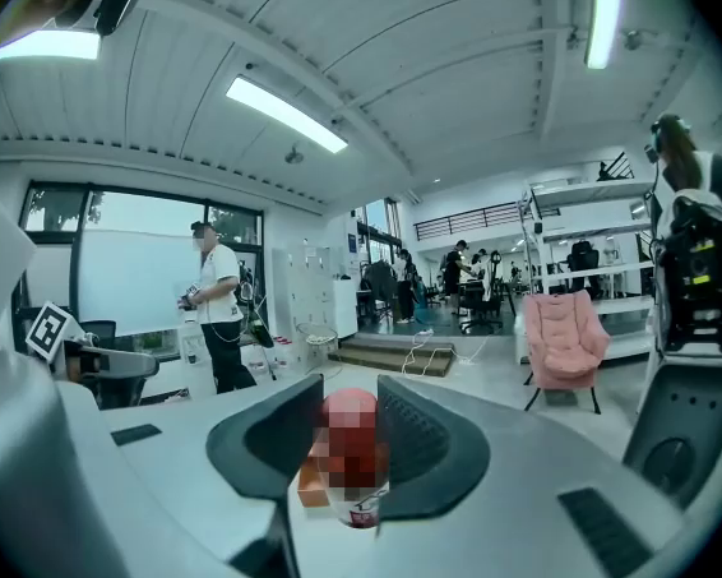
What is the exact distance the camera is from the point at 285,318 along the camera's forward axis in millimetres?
2696

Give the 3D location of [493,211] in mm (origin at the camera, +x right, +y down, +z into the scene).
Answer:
(4259, -2439, 5285)

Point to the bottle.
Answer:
(351,448)

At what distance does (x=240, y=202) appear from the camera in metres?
2.650

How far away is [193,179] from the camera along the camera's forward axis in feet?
6.042

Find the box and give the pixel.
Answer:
(313, 484)

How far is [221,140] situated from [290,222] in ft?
5.852

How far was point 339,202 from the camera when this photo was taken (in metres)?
3.660

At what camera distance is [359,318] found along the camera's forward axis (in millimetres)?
4484

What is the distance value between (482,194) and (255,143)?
21.246 ft

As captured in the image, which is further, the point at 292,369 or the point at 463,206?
the point at 463,206

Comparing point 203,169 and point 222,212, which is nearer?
point 203,169

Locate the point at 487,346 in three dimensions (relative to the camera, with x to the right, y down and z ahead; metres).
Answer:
(1.728, 0.791, 2.348)

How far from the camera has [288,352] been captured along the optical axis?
245.7 centimetres

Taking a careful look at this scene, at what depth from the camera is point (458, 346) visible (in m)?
2.561

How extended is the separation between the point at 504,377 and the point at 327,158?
3542 millimetres

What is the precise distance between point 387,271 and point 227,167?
3686 millimetres

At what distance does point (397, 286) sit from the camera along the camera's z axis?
4.291 m
